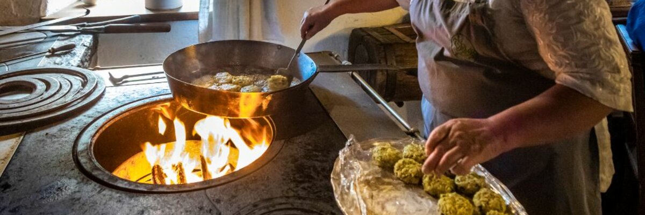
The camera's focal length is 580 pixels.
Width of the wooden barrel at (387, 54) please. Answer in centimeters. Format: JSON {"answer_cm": 23.5}
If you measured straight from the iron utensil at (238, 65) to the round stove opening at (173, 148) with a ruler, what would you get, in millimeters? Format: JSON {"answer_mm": 239}
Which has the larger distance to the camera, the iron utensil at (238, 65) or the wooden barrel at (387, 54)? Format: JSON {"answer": "wooden barrel"}
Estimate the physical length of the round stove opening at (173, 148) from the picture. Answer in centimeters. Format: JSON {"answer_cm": 42.2}
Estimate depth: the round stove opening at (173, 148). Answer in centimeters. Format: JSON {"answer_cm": 127.9}
